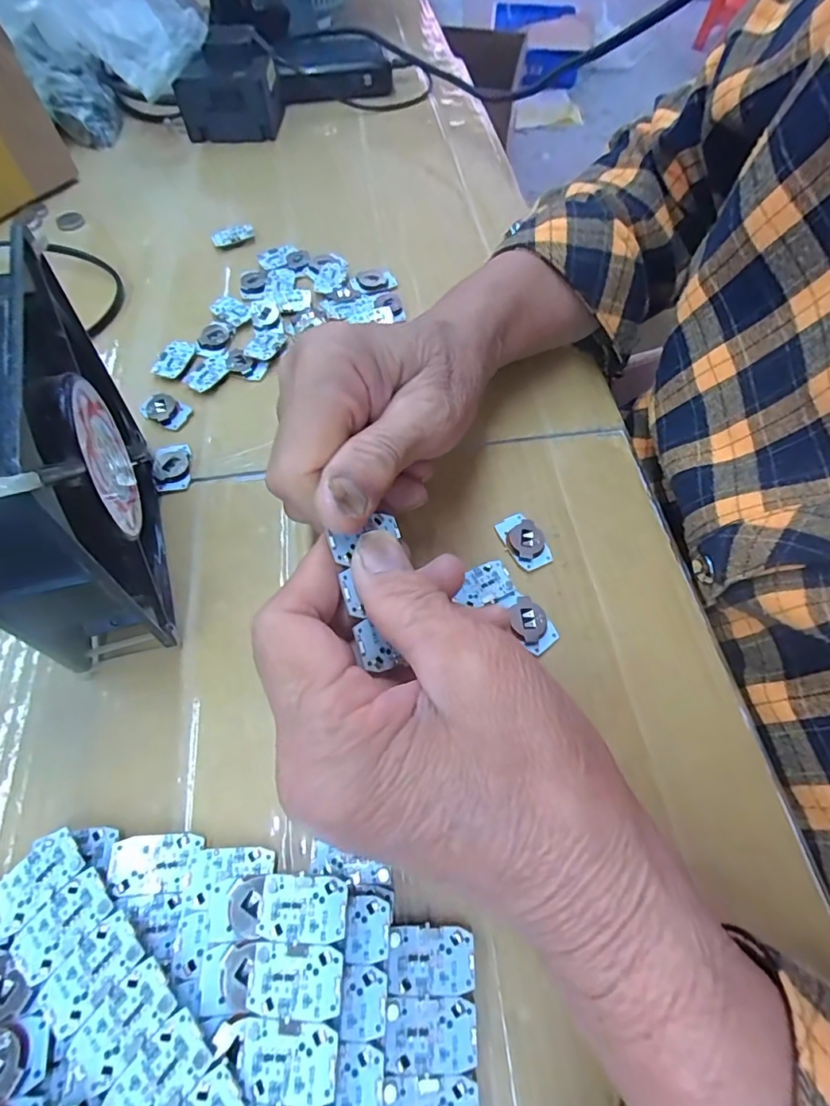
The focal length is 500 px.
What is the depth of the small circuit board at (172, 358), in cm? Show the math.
Edges: (186, 341), (163, 379)
Physical size ≈ 2.7 cm
Size in the image = √((186 - 163)² + (379 - 341)²) = 44 px
Depth = focal length × physical size / size in the image = 500 × 2.7 / 44 = 30.7 cm
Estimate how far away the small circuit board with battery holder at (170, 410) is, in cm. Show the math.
Edges: (146, 400), (186, 423)
Physical size ≈ 2.6 cm
Size in the image = √((186 - 146)² + (423 - 400)²) = 46 px
Depth = focal length × physical size / size in the image = 500 × 2.6 / 46 = 28.3 cm
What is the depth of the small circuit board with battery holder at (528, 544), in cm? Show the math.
Edges: (507, 517), (543, 566)
Physical size ≈ 3.0 cm
Size in the image = √((543 - 507)² + (566 - 517)²) = 61 px
Depth = focal length × physical size / size in the image = 500 × 3.0 / 61 = 24.6 cm
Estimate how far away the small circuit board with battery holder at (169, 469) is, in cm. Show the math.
Edges: (172, 445), (172, 492)
Physical size ≈ 2.5 cm
Size in the image = 492 - 445 = 47 px
Depth = focal length × physical size / size in the image = 500 × 2.5 / 47 = 26.6 cm
